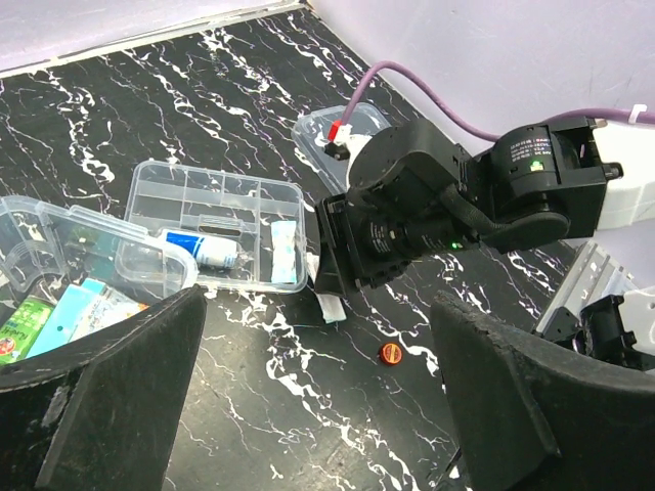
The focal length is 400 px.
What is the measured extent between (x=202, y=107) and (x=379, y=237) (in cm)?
36.4

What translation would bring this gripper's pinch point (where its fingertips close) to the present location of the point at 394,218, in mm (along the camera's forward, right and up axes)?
(168, 61, 42)

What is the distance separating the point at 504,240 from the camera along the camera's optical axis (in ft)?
0.932

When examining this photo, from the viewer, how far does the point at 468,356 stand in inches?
4.35

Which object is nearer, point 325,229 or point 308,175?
point 325,229

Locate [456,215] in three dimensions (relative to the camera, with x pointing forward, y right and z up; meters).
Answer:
(0.292, 0.100, 0.024)

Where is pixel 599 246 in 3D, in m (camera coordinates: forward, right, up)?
(0.714, 0.503, 0.004)

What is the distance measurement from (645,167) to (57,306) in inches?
18.00

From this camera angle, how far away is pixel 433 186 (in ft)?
0.946

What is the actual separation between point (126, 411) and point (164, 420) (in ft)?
0.080

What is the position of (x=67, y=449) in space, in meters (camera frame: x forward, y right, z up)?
(0.070, -0.045, -0.036)

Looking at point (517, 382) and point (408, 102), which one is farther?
point (408, 102)

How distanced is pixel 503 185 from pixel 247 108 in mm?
438

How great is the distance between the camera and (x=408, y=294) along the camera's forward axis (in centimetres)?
53.3

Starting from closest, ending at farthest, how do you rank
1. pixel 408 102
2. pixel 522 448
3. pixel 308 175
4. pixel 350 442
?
pixel 522 448, pixel 350 442, pixel 308 175, pixel 408 102

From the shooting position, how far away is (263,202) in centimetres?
52.9

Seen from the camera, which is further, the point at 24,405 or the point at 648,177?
the point at 648,177

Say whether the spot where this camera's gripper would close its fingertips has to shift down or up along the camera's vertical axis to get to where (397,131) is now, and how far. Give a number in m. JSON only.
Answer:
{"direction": "up", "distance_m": 0.104}

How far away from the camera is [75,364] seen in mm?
76

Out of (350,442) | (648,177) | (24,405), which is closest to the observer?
(24,405)

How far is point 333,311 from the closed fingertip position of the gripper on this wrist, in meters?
0.332

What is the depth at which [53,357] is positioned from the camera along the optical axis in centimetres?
8.2

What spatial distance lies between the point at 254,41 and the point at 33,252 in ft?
1.707

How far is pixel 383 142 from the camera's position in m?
0.302

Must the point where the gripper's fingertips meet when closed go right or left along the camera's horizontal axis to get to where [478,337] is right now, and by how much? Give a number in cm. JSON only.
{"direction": "right", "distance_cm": 4.3}

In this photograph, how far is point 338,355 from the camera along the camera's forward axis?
45.7 cm

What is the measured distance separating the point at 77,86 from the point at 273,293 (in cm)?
38.4
